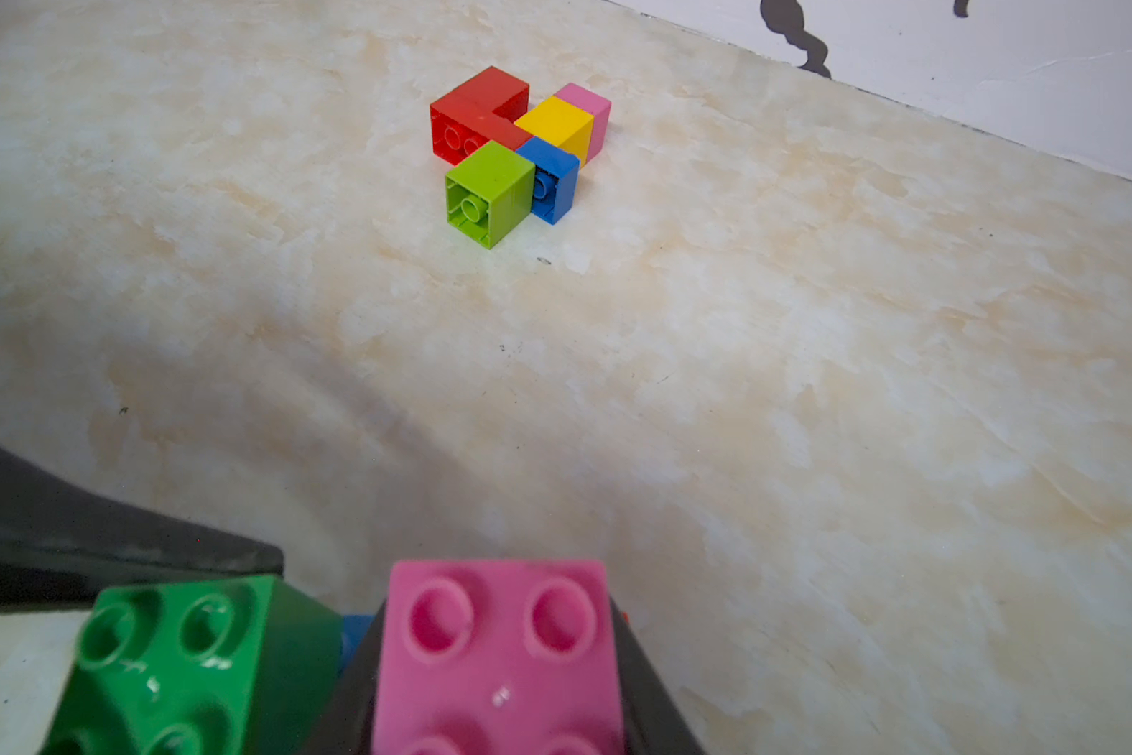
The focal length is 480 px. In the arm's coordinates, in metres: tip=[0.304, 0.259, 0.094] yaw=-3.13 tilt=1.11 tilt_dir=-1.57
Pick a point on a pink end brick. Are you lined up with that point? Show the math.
Pink end brick: at (499, 692)
Spot straight below the gripper: (502, 621)
Error right in the picture ≈ -0.001 m
Error up in the picture ≈ -0.013 m
Picture right, in the arm's axes = (cos(yaw), sin(yaw)) = (cos(-3.13), sin(-3.13)) = (-1.000, -0.012)
Picture up, in the arm's axes = (-sin(yaw), cos(yaw)) = (0.012, -1.000)
Move = error right · picture right + error up · picture up = -0.001 · (-1.000, -0.012) + (-0.013) · (0.012, -1.000) = (0.001, 0.013) m
Goal = tip + move = (0.304, 0.259) + (0.001, 0.013) = (0.305, 0.272) m
Distance to move = √(0.001² + 0.013²) = 0.013 m
Lined up (within 0.02 m)? 0.013 < 0.02, so yes
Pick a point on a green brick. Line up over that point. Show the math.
Green brick: at (490, 184)
Spot straight below the gripper: (502, 621)
Error right in the picture ≈ -0.006 m
Error up in the picture ≈ 0.195 m
Picture right, in the arm's axes = (cos(yaw), sin(yaw)) = (cos(-3.13), sin(-3.13)) = (-1.000, -0.012)
Picture up, in the arm's axes = (-sin(yaw), cos(yaw)) = (0.012, -1.000)
Move = error right · picture right + error up · picture up = -0.006 · (-1.000, -0.012) + 0.195 · (0.012, -1.000) = (0.008, -0.195) m
Goal = tip + move = (0.304, 0.259) + (0.008, -0.195) = (0.312, 0.064) m
Distance to move = √(0.008² + (-0.195)²) = 0.195 m
Lined up to begin with (within 0.02 m)? 0.195 ≥ 0.02, so no
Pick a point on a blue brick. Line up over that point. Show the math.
Blue brick: at (557, 166)
Spot straight below the gripper: (502, 621)
Error right in the picture ≈ 0.030 m
Error up in the picture ≈ 0.212 m
Picture right, in the arm's axes = (cos(yaw), sin(yaw)) = (cos(-3.13), sin(-3.13)) = (-1.000, -0.012)
Picture up, in the arm's axes = (-sin(yaw), cos(yaw)) = (0.012, -1.000)
Move = error right · picture right + error up · picture up = 0.030 · (-1.000, -0.012) + 0.212 · (0.012, -1.000) = (-0.027, -0.212) m
Goal = tip + move = (0.304, 0.259) + (-0.027, -0.212) = (0.277, 0.047) m
Distance to move = √((-0.027)² + (-0.212)²) = 0.214 m
Lined up to begin with (within 0.02 m)? 0.214 ≥ 0.02, so no
